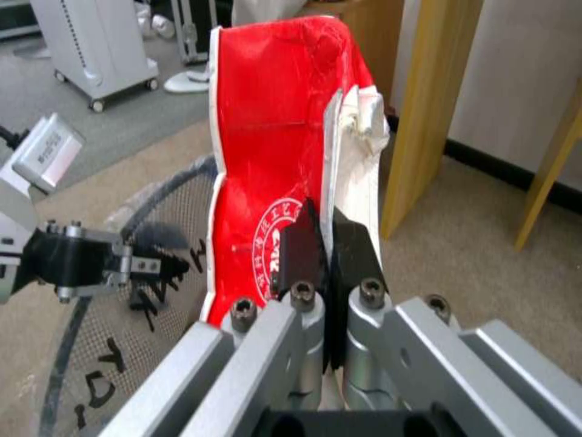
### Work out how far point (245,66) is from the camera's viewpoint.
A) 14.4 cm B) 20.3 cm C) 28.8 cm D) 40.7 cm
A

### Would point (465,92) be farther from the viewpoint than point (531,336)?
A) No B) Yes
B

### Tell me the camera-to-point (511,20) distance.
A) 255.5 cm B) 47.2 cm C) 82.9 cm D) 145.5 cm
C

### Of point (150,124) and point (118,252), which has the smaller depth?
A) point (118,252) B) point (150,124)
A

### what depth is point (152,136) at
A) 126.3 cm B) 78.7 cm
A

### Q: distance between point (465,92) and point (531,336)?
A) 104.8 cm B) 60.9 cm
B

